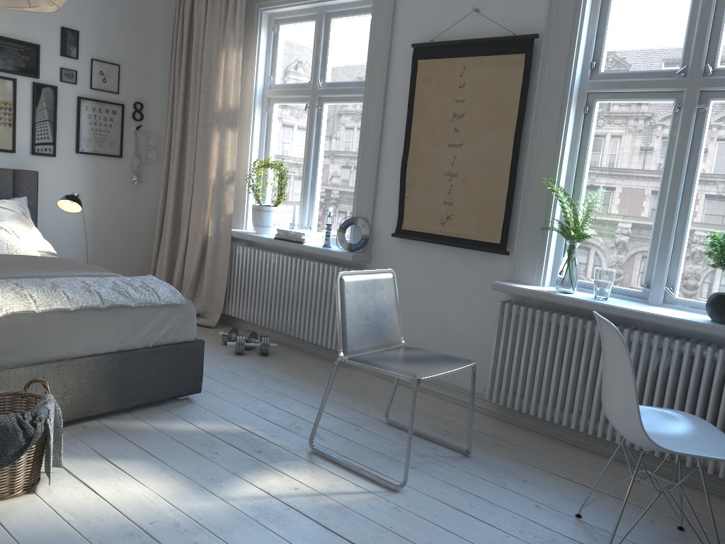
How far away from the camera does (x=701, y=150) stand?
2.86 metres

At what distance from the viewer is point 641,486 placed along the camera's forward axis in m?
2.75

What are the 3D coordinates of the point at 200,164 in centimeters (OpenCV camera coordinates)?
(-122, -89, 471)

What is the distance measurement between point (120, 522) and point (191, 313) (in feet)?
4.11

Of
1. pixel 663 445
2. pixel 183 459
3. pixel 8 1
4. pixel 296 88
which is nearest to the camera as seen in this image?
pixel 8 1

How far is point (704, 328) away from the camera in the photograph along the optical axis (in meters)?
2.63

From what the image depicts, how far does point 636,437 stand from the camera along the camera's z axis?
6.66 ft

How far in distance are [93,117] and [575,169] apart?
3563 millimetres

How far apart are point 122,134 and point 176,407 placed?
2750mm

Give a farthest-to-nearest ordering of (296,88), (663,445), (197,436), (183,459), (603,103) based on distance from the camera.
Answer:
(296,88) → (603,103) → (197,436) → (183,459) → (663,445)

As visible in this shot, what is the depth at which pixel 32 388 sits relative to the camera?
102 inches

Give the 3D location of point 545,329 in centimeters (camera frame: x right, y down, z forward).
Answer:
(91, 23, 313)

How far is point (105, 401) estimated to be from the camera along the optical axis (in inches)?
112

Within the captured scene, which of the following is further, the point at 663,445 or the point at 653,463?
the point at 653,463

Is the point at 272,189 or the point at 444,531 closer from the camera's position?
the point at 444,531

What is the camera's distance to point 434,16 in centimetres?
362

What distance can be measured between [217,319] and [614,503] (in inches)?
122

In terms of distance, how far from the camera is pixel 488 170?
11.2ft

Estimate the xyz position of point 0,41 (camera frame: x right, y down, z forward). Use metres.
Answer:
(-2.43, -1.62, 4.20)

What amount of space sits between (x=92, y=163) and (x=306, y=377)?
251 centimetres

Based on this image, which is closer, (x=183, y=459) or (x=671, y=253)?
(x=183, y=459)

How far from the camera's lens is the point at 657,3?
297 centimetres

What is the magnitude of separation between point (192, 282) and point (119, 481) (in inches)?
99.6
